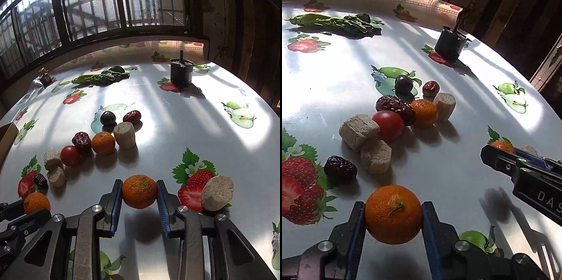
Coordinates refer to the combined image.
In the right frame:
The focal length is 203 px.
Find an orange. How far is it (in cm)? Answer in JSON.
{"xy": [392, 214], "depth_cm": 10.1}
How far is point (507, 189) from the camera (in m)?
0.21
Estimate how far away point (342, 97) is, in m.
0.22
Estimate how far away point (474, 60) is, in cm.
43.9
